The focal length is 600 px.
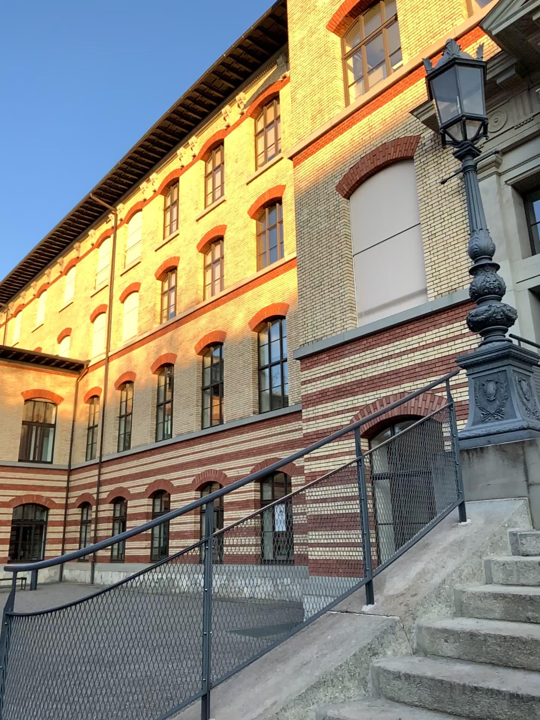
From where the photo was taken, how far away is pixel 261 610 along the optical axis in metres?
2.89

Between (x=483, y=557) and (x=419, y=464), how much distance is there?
640 millimetres

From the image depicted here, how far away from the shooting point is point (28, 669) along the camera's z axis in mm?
2680

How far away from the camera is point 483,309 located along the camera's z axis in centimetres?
490

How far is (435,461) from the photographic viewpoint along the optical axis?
3914mm

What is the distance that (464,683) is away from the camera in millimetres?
2475

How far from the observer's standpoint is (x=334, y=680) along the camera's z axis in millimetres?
2744

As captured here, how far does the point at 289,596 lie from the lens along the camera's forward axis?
2.97 meters

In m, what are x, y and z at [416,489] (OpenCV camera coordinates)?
(0.90, 0.84, 3.66)

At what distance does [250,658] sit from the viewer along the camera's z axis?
9.63 ft

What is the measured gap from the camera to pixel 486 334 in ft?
15.9

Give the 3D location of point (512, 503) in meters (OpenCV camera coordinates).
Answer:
(1.64, 1.02, 4.05)

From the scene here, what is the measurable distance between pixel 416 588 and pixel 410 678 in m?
0.68

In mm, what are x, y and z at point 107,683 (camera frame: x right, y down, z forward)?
(-705, 1441, 2609)
